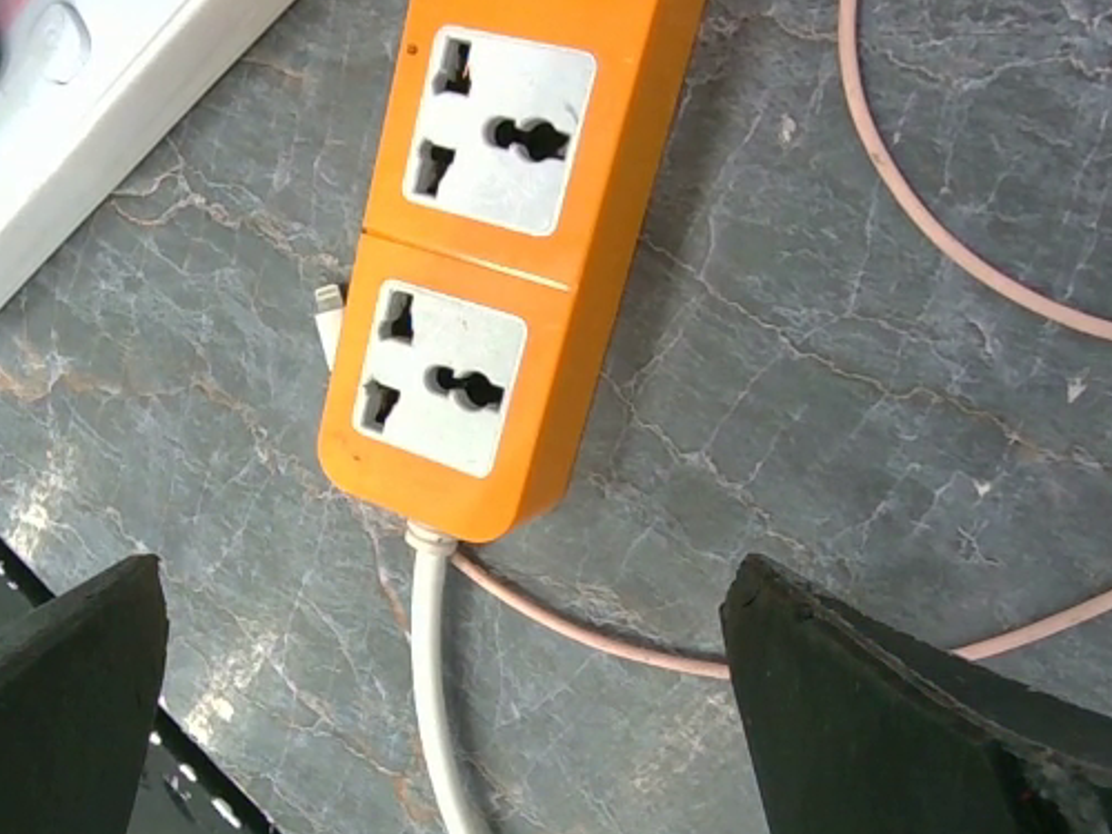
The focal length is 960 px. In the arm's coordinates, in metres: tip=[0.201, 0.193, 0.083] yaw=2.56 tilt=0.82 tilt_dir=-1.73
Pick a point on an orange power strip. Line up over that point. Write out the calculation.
Orange power strip: pixel (497, 219)
Going straight down, the gripper lands at: (567, 501)
Gap right in the picture ≈ -0.010 m
Gap up in the picture ≈ 0.058 m
Picture right, in the arm's axes = (cos(yaw), sin(yaw)) = (cos(2.56), sin(2.56)) = (-0.836, 0.549)
Picture up, in the arm's axes = (-sin(yaw), cos(yaw)) = (-0.549, -0.836)
Move = gap right * picture right + gap up * picture up = -0.010 * (-0.836, 0.549) + 0.058 * (-0.549, -0.836) = (-0.023, -0.054) m
Goal = tip + move = (0.201, 0.193) + (-0.023, -0.054) = (0.178, 0.139) m
Length of the move = sqrt((-0.023)^2 + (-0.054)^2) = 0.059 m
Lined up already (within 0.02 m)? 0.059 >= 0.02, so no
